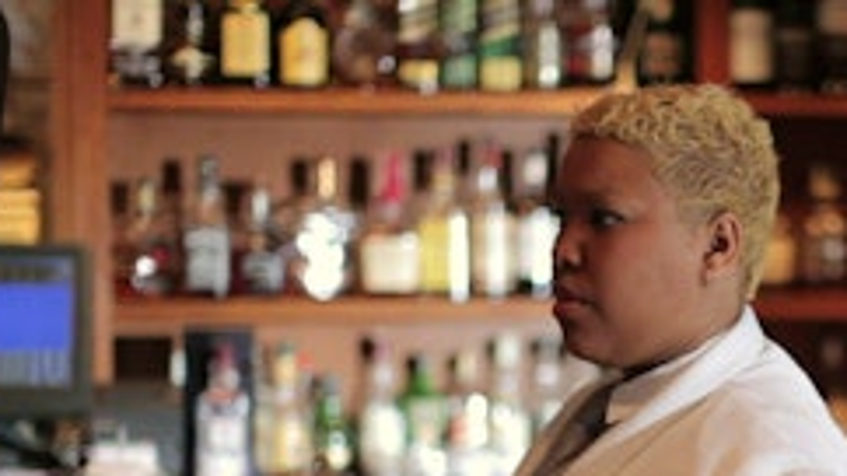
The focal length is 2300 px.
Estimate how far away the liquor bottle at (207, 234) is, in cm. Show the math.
Edges: (207, 155), (207, 294)
Real span ≈ 26.6 cm
Apparent span = 294 − 155 = 139 px
Depth = focal length × real span / apparent span = 2300 × 26.6 / 139 = 440.1 cm
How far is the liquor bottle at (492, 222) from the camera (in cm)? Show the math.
Edges: (491, 148), (491, 298)
Real span ≈ 29.3 cm
Apparent span = 298 − 148 = 150 px
Depth = focal length × real span / apparent span = 2300 × 29.3 / 150 = 449.3 cm
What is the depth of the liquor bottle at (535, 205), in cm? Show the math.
Edges: (545, 136), (539, 297)
Real span ≈ 31.8 cm
Apparent span = √((545 − 539)² + (297 − 136)²) = 161 px
Depth = focal length × real span / apparent span = 2300 × 31.8 / 161 = 454.3 cm
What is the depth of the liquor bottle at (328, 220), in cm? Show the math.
Edges: (333, 157), (316, 300)
Real span ≈ 28.2 cm
Apparent span = √((333 − 316)² + (300 − 157)²) = 144 px
Depth = focal length × real span / apparent span = 2300 × 28.2 / 144 = 450.4 cm
